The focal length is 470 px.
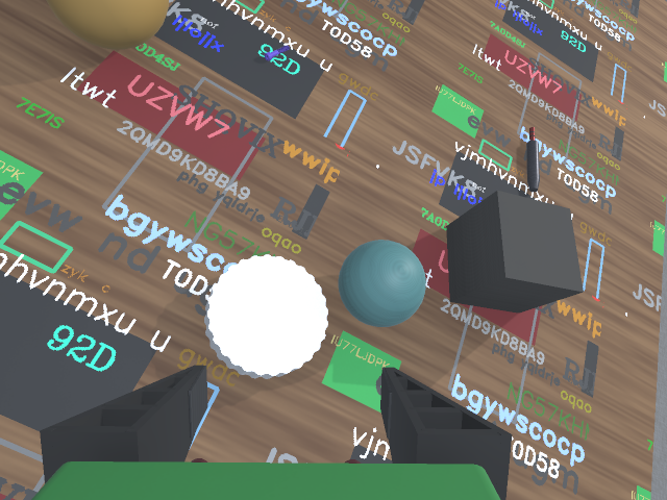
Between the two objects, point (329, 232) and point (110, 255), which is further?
point (329, 232)

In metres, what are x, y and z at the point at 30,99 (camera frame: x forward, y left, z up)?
(0.223, 0.145, 0.072)

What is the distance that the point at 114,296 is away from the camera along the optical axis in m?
0.21

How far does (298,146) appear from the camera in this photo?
0.27 meters

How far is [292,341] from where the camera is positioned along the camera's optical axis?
21.2cm

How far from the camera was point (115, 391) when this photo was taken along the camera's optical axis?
0.19 m

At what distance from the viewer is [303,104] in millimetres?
279

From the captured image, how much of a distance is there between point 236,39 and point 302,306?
0.17 m

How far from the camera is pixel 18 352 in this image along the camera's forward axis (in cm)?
18.6

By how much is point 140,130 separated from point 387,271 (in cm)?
14.4

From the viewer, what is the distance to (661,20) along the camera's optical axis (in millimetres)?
472

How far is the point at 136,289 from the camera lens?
0.689ft

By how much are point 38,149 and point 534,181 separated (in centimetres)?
28.9

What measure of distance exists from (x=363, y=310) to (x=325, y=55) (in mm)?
175

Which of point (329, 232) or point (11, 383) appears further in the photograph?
point (329, 232)

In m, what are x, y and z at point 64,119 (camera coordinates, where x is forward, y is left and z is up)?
(0.226, 0.130, 0.063)

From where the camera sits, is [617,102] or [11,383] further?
[617,102]
